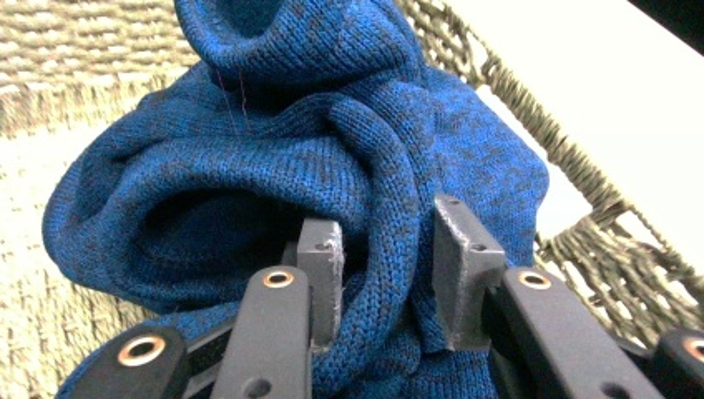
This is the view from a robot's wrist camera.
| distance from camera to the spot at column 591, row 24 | 19.5 inches |
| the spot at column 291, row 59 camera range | 3.4 inches |
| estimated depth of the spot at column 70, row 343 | 6.4 inches |
